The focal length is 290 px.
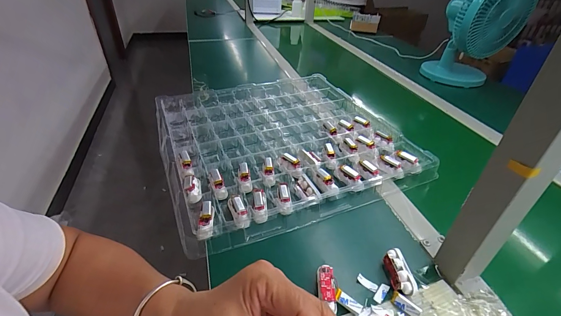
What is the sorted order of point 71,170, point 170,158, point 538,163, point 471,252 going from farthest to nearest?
1. point 71,170
2. point 170,158
3. point 471,252
4. point 538,163

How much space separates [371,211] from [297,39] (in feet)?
5.148

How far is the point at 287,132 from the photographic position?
0.645 meters

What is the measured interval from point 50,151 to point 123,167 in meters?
0.411

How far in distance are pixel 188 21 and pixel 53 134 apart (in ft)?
3.490

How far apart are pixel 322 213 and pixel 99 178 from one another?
1585 mm

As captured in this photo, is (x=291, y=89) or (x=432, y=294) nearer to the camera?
(x=432, y=294)

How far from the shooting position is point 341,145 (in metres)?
0.603

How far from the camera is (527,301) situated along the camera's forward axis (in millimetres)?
612

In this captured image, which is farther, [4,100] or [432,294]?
[4,100]

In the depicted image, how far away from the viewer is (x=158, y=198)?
155.6cm

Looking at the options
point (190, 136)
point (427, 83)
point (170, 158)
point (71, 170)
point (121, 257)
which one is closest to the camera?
point (121, 257)

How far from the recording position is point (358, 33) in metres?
1.439

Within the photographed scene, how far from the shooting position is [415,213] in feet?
1.497

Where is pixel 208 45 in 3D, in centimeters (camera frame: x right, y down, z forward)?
(-30.2, -47.2, 120.5)

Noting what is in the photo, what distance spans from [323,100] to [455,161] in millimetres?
617

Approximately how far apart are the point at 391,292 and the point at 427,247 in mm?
97

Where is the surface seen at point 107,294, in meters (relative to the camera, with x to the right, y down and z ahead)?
(-0.164, 0.130, 0.272)

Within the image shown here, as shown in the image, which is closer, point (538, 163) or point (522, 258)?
point (538, 163)

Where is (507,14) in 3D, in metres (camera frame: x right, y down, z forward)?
(0.620, -0.394, 0.782)

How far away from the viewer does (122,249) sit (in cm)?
32.3

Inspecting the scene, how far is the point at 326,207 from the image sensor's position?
0.467 meters

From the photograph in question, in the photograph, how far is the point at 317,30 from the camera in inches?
60.14
